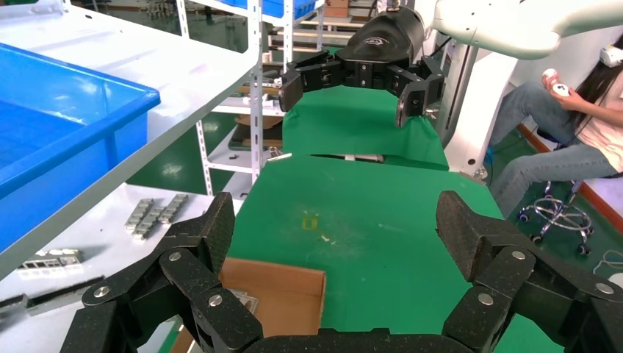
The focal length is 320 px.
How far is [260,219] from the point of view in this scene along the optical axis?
68.4 cm

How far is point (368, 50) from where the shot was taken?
320 mm

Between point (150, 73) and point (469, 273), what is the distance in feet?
1.933

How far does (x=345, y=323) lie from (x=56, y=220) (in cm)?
39.5

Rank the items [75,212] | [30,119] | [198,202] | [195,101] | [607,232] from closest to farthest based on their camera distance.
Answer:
[75,212]
[30,119]
[195,101]
[198,202]
[607,232]

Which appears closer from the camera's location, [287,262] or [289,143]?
[287,262]

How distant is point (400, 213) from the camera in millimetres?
725

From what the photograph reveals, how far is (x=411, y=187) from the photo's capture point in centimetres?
81.7

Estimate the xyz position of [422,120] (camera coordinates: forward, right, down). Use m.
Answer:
(1.340, 0.464, -0.250)

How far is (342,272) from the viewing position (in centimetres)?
57.5

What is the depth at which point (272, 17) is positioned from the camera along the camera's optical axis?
50.46 inches

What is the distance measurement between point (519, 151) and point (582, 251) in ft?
4.252

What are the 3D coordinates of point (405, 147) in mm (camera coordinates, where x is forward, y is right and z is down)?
(1379, 404, -143)

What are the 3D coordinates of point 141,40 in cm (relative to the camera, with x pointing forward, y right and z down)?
(66.4, -35.8, -29.2)

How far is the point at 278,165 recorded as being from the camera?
87.4 centimetres

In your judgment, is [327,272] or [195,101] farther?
[327,272]

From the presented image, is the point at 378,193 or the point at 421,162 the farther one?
the point at 421,162

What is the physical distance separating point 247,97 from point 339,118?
0.546 m

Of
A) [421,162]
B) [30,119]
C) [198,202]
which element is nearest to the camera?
[30,119]

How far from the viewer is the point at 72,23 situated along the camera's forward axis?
635mm

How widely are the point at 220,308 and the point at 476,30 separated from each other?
0.595 m

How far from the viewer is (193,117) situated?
0.473 meters

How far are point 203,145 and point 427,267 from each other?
4.561 feet
